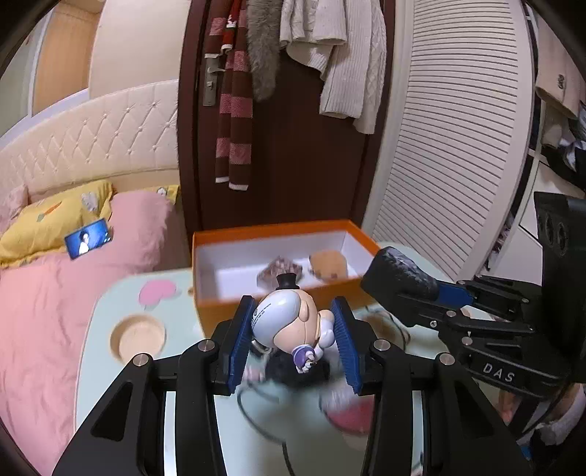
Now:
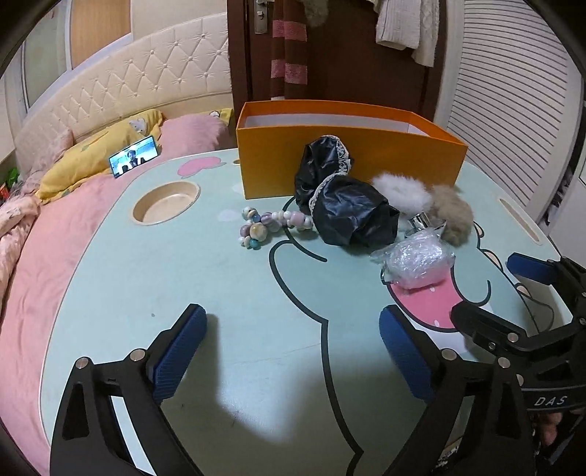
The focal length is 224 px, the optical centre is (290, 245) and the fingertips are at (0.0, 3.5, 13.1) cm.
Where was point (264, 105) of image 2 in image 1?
[215, 234]
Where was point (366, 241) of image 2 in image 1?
[307, 383]
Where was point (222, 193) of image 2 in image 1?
[185, 334]
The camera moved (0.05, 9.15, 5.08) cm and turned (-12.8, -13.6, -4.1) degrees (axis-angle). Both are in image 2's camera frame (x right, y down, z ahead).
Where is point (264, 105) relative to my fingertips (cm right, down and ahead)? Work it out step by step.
In image 1: (215, 234)
Lens distortion: too large to triangulate
Depth ≈ 24.0 cm
Right of the camera ≈ -3.2 cm
Down from the camera ≈ -17.4 cm
From the fingertips = (right, down, depth) − fingertips = (-3.2, -17.4, 24.0) − (0.0, 3.5, 13.1) = (-3.2, -20.9, 10.9) cm
If I closed now, would that point be between the fingertips? no
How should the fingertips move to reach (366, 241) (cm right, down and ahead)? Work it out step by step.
In image 1: (307, 383)
Lens distortion: too large to triangulate
Depth ≈ 13.7 cm
Right of the camera ≈ 4.8 cm
Down from the camera ≈ -0.2 cm
From the fingertips = (right, down, depth) − fingertips = (4.8, -0.2, 13.7) − (0.0, 3.5, 13.1) = (4.8, -3.7, 0.6) cm
If I closed now, would that point be between the fingertips? no
